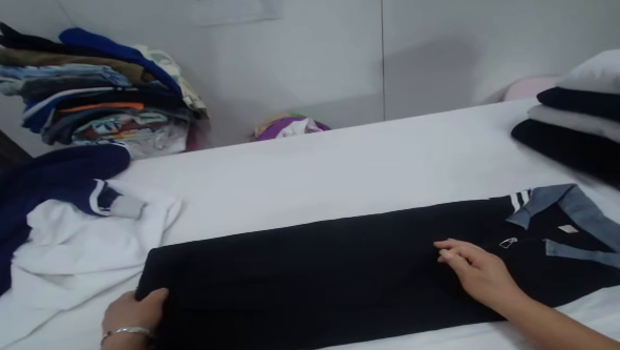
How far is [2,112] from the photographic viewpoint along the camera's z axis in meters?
1.398

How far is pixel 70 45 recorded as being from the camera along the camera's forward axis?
1211mm

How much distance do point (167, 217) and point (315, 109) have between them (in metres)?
1.047

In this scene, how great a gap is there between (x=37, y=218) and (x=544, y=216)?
874mm

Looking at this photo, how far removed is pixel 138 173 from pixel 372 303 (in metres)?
0.704

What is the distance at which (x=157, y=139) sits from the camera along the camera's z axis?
115.5 centimetres

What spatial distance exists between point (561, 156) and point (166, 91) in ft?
3.627

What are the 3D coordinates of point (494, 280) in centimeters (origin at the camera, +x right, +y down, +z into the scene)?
(22.0, 16.2, 34.2)

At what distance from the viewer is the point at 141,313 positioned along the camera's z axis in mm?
401

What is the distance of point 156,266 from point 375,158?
550 millimetres

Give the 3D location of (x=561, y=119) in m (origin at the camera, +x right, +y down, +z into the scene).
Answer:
(0.493, -0.140, 0.651)

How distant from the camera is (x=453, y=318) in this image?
1.195ft

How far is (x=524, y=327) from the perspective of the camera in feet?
1.000

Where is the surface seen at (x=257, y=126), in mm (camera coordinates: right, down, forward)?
(-209, -247, 1499)

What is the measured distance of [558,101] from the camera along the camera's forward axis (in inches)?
26.40

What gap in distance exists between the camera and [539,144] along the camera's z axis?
2.340 ft

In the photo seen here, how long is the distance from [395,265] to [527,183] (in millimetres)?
367

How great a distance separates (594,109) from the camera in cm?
58.9
